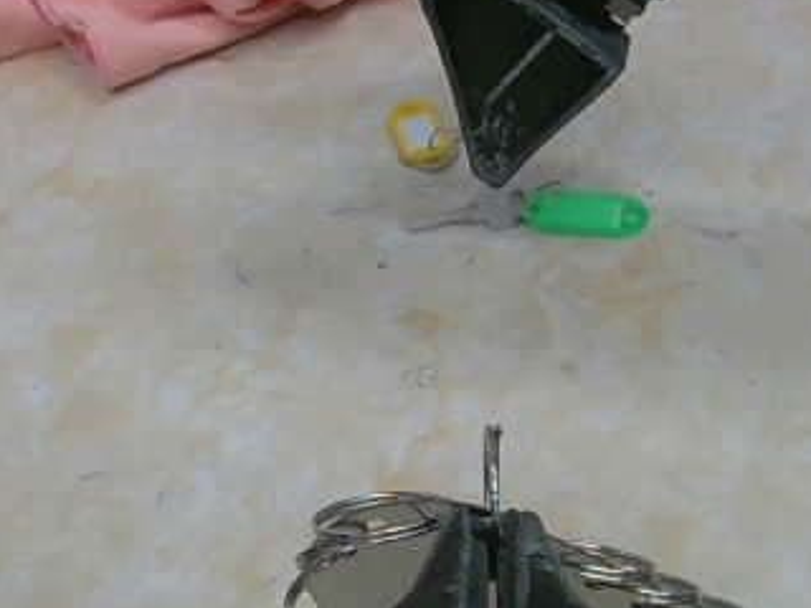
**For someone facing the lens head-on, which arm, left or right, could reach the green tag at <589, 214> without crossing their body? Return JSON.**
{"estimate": "left"}

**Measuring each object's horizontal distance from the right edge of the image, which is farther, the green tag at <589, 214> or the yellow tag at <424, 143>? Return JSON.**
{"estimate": "the yellow tag"}

